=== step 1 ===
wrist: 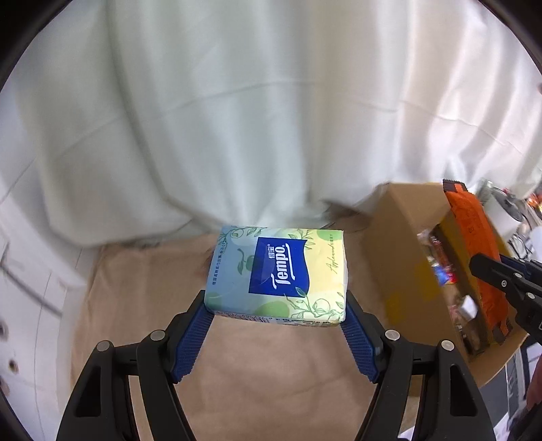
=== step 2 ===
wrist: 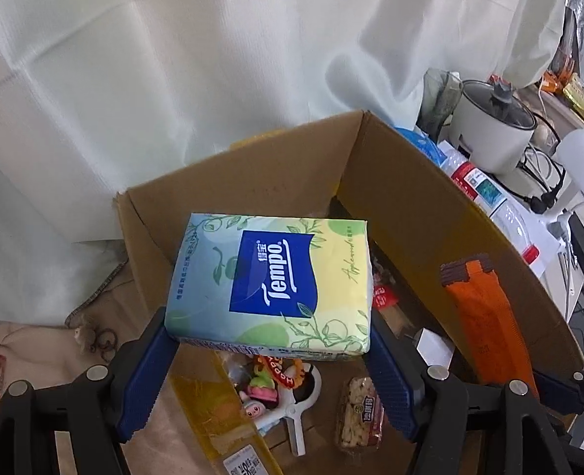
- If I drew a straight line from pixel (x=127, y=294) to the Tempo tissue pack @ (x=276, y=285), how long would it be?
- Pixel (x=127, y=294) and the Tempo tissue pack @ (x=276, y=285) are 281 millimetres apart.
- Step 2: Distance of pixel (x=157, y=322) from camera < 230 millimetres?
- yep
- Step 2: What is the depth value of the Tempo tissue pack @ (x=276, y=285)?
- Judging by eye, the Tempo tissue pack @ (x=276, y=285) is 101 millimetres from the camera.
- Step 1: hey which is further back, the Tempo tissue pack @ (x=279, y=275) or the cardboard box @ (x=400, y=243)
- Out of the Tempo tissue pack @ (x=279, y=275) and the cardboard box @ (x=400, y=243), the one further from the camera is the cardboard box.
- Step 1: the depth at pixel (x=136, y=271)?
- The depth of pixel (x=136, y=271) is 362 millimetres.
